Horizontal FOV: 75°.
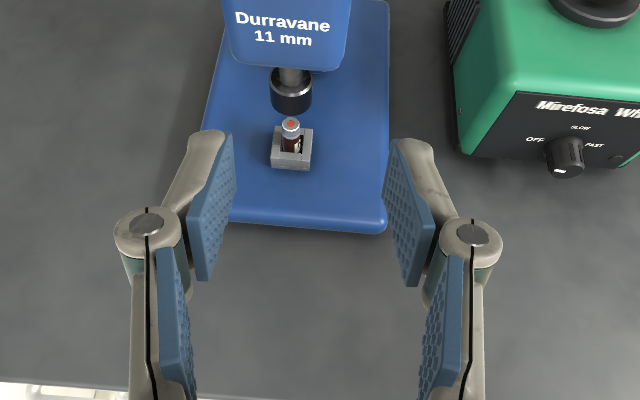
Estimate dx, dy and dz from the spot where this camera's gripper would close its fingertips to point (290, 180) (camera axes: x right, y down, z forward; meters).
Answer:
(-0.017, -0.009, 0.152)

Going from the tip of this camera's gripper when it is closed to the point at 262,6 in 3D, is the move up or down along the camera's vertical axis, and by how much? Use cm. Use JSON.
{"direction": "up", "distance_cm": 6.9}

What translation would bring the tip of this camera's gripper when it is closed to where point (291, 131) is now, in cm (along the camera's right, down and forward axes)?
(-1.5, -3.8, 12.7)

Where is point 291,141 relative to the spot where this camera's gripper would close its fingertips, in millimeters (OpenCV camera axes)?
(-15, -34, 137)

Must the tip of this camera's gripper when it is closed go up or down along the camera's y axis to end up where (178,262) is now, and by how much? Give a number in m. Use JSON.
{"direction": "down", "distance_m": 0.020}

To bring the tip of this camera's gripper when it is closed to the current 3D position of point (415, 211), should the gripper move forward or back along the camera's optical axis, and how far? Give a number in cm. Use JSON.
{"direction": "back", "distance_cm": 2.5}

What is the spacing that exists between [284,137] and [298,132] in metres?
0.010

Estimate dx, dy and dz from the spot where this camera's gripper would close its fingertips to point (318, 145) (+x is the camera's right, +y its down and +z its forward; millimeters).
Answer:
(2, -35, 165)

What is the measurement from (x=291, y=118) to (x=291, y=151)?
2.6 cm

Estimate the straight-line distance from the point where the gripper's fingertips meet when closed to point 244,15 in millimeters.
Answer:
78

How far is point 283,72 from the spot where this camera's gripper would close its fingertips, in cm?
10.2

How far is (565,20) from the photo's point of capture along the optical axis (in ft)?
0.885

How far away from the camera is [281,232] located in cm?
29.9

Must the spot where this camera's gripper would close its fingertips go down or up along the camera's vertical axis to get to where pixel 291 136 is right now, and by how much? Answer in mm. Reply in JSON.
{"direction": "up", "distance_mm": 36}

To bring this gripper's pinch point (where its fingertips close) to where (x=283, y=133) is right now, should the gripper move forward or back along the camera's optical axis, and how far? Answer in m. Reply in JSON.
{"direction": "forward", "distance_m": 0.137}

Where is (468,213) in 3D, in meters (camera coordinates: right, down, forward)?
(0.111, 0.010, 0.313)

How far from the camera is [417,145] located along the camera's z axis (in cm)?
13.4

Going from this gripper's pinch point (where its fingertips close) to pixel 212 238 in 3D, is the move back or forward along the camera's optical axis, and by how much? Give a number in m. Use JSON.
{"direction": "back", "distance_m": 0.020}

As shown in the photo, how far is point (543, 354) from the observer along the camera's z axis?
273 millimetres
